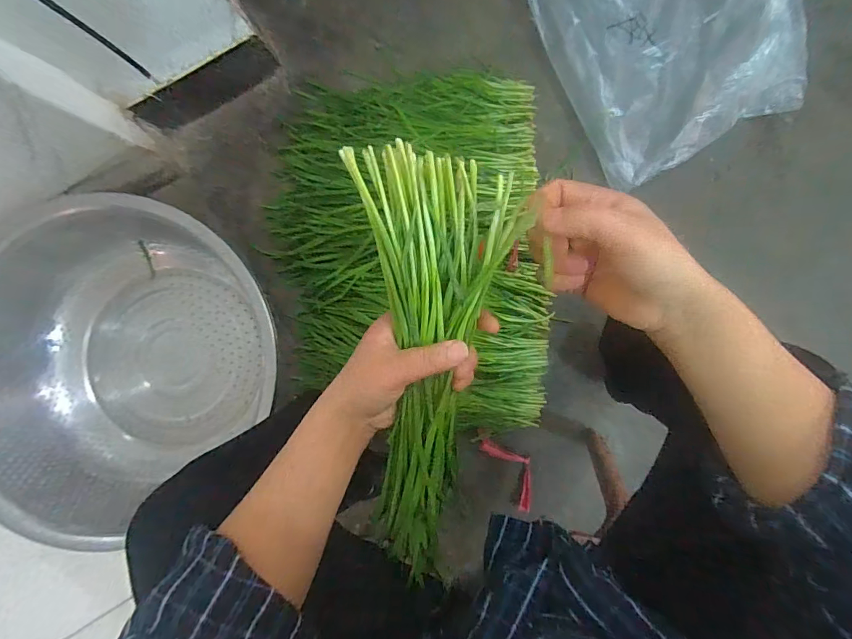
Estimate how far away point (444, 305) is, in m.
0.30
